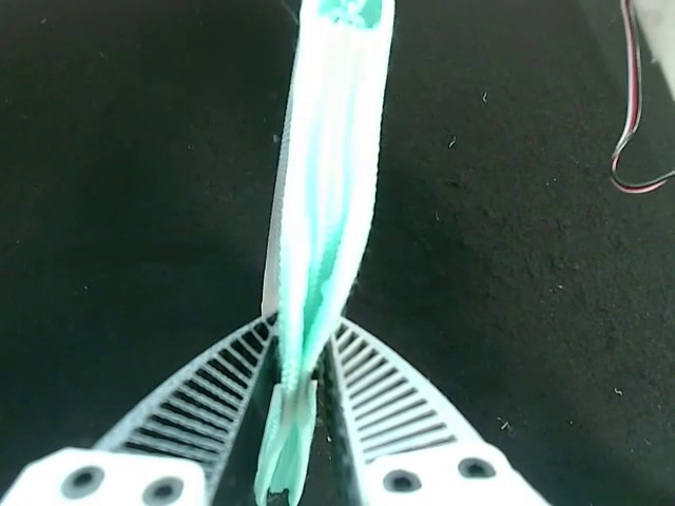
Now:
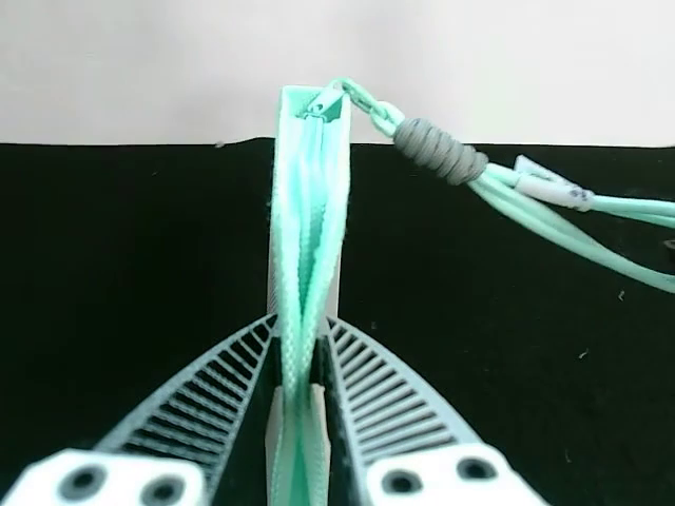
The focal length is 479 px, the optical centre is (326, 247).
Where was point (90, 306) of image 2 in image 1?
[48, 140]
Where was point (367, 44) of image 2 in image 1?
out of view
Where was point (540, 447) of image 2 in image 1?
[433, 217]
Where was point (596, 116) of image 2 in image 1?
out of view
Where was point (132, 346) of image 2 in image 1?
[91, 168]
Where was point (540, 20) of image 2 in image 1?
out of view
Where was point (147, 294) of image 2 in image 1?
[98, 128]
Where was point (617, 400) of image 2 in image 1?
[493, 182]
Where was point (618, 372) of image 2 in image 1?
[495, 163]
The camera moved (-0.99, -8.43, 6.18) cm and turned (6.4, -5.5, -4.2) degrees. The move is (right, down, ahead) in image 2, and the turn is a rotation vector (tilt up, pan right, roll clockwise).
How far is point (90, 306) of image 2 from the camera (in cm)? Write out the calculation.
Same point in image 1: (48, 140)
Lens distortion: small
Corrected for the turn = (48, 140) rotated by (-6.4, 5.5, 4.2) degrees = (117, 182)
Shift in y = 182 - 306 = -124 px
Pixels from centre = 182 - 247 = -65 px
Depth = (focal length · move down - pixels from centre · move ahead) / shift = (479 · (-8.43) - (-65) · 6.18) / (-124) = (-4037.97 - (-401.7)) / (-124) = -3636.27 / (-124) = 29.3 cm
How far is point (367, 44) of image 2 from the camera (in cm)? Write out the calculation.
Same point in image 1: out of view, so can't triangulate
Depth by eye ≈ 39.5 cm
